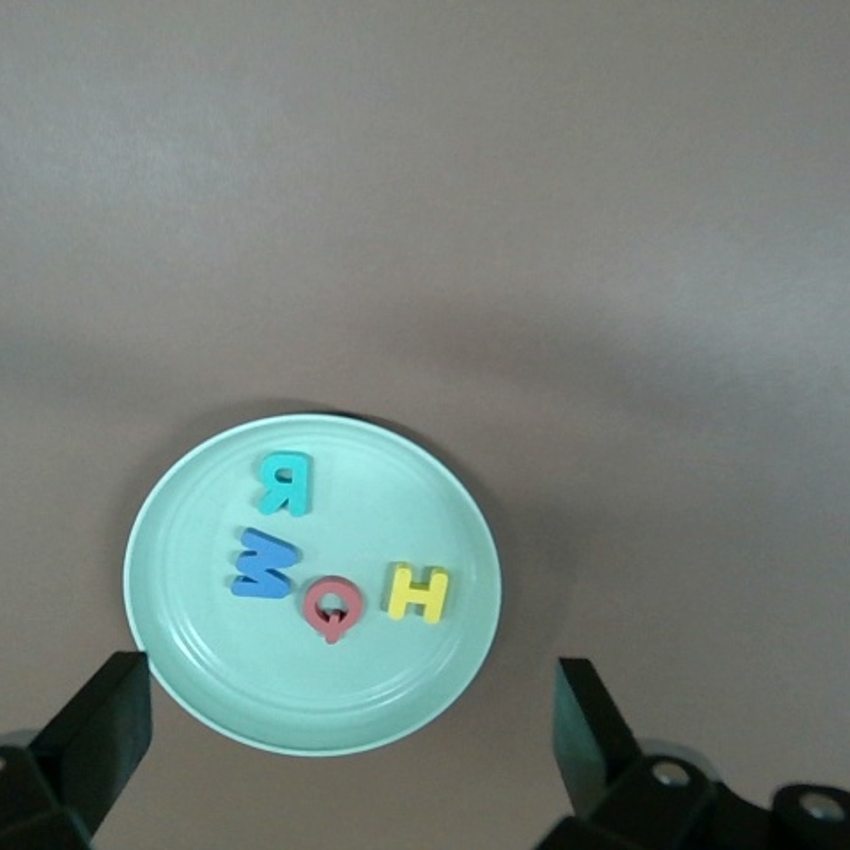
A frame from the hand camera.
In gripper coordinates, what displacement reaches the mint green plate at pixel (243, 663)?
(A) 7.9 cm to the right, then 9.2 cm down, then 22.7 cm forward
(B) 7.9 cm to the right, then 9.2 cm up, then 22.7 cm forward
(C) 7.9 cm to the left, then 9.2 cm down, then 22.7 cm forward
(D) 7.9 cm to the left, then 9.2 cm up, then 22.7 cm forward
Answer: C
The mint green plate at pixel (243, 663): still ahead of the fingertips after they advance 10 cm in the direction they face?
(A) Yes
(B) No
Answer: A
